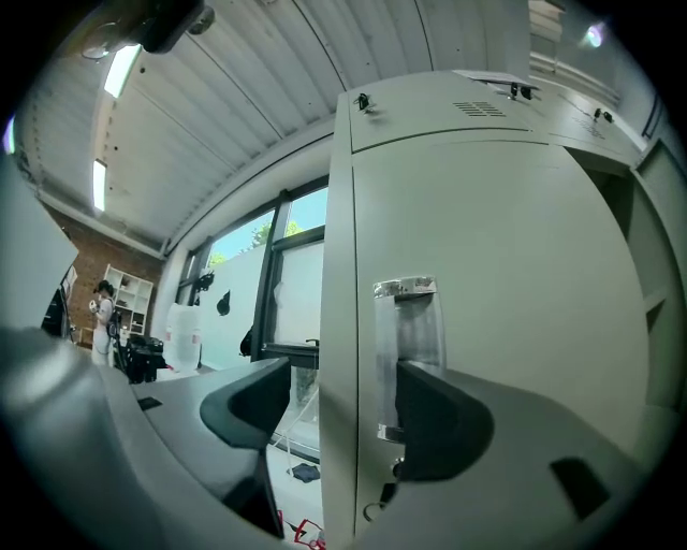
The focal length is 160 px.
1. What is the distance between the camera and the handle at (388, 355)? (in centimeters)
about 9.5 cm
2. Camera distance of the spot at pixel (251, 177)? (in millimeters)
about 1434 mm
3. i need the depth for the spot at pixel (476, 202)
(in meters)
about 0.100 m
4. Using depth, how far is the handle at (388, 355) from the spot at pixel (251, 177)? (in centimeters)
about 201.7 cm
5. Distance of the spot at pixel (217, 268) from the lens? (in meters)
about 1.763 m
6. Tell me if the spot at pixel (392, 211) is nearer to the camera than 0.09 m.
nope
